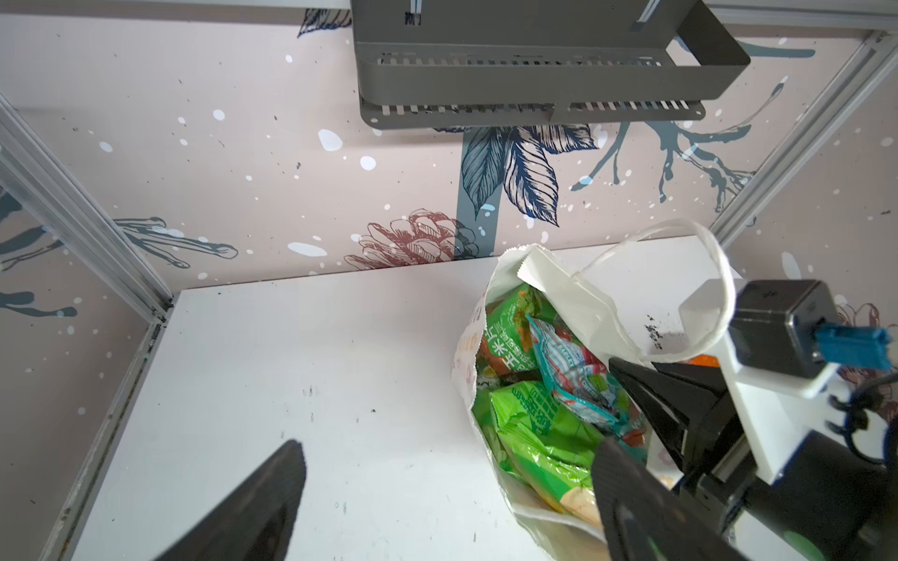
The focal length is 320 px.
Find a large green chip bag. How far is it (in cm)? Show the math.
Location: (550, 442)
Edges: (524, 480), (582, 421)
Size in the image = √((582 - 524)² + (480 - 421)²) = 83 px
Real size ≈ 7.0 cm
Depth = focal length × real size / size in the image = 320 × 7.0 / 83 = 27.0 cm
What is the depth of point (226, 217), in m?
0.506
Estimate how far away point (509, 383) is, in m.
0.331
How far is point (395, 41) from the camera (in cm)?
35.3
